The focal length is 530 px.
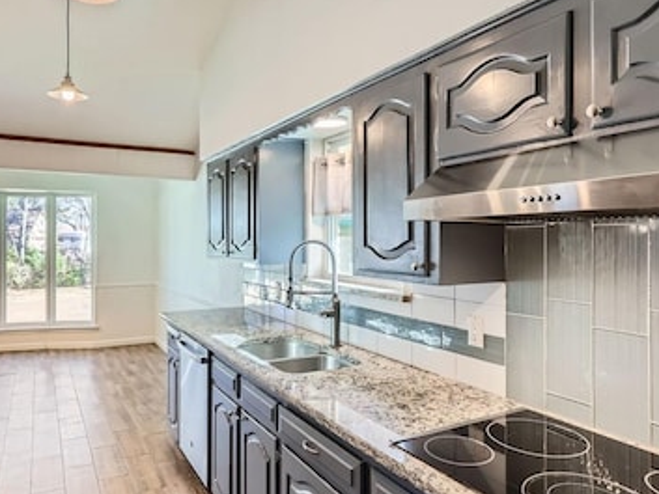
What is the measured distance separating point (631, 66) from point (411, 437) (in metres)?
1.11

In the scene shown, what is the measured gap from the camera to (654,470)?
54.4 inches

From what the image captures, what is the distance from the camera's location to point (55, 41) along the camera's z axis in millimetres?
3720

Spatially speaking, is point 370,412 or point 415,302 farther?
point 415,302

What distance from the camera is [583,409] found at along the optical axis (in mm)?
1673

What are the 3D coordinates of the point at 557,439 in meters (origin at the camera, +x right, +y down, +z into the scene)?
(0.65, 0.55, 1.58)

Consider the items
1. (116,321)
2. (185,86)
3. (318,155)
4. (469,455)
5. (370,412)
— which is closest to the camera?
(469,455)

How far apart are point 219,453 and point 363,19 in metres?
2.18

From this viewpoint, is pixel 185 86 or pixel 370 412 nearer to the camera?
pixel 370 412

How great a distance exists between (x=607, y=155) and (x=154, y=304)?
22.4 feet

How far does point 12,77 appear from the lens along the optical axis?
13.2ft

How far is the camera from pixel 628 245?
60.6 inches

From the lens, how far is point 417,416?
174 centimetres

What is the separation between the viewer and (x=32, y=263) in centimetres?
673

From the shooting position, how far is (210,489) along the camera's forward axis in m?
2.96

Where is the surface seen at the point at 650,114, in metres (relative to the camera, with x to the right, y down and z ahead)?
(0.68, -0.28, 1.15)

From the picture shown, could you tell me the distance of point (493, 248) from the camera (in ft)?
6.13

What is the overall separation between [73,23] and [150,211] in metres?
3.92

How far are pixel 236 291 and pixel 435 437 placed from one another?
10.4 feet

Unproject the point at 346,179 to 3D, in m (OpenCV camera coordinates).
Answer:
(0.09, -0.37, 2.92)

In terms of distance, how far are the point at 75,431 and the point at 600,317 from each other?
3.85 m

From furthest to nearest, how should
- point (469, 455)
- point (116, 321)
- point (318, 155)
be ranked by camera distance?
point (116, 321), point (318, 155), point (469, 455)
